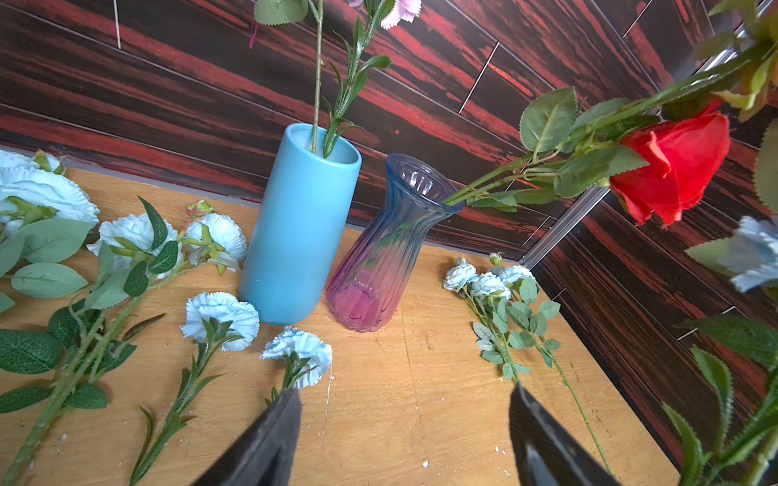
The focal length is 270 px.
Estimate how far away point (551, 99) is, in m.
0.174
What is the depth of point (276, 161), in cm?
24.8
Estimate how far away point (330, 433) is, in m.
0.284
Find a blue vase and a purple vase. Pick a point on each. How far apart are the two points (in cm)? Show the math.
Blue vase: at (309, 193), depth ≈ 24.3 cm
Purple vase: at (366, 287), depth ≈ 34.5 cm
Difference in the image plane ≈ 10.1 cm
Depth difference = 34.5 - 24.3 = 10.2 cm
Total distance = sqrt(difference in the image plane^2 + depth difference^2) = sqrt(10.1^2 + 10.2^2) = 14.4 cm
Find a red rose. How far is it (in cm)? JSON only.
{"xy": [685, 149], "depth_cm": 15.9}
